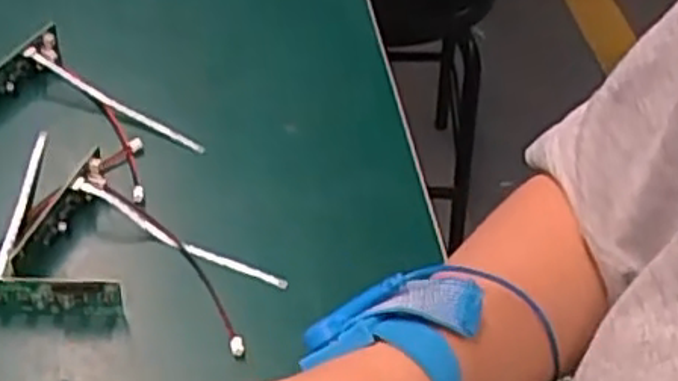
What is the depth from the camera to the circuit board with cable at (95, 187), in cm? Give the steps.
Edge pixels: (17, 199), (286, 288)
True size across the line of sight ~ 13.8 cm
Apparent size = sqrt((286 - 17)**2 + (288 - 199)**2) = 283 px
Focal length ~ 870 px
Distance = focal length * true size / apparent size = 870 * 13.8 / 283 = 42.4 cm
